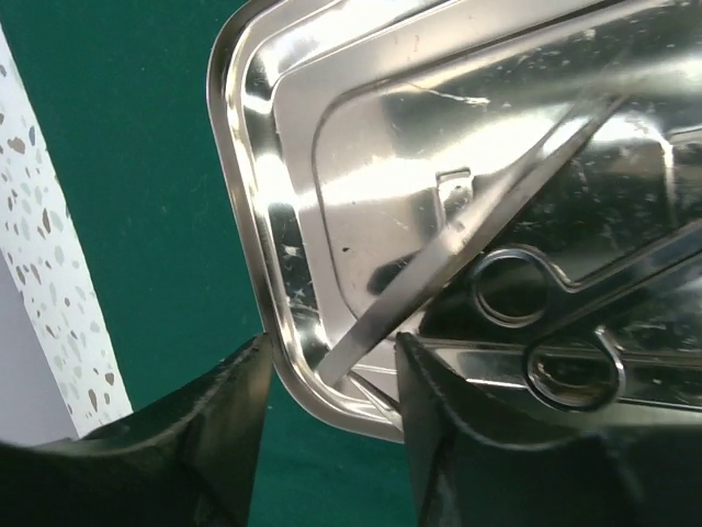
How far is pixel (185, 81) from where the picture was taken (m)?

0.190 m

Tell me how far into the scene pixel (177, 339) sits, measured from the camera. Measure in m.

0.257 m

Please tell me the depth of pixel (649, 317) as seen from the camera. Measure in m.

0.111 m

